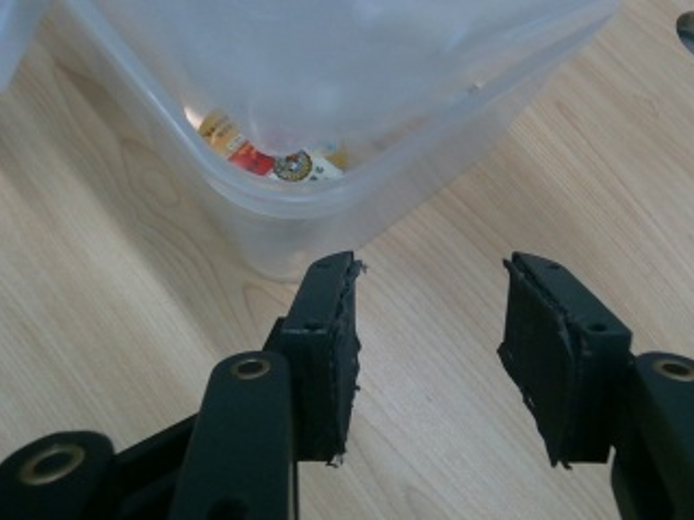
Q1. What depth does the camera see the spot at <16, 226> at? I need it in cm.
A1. It's about 22.5 cm away.

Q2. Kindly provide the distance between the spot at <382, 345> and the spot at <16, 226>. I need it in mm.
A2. I get 175 mm.

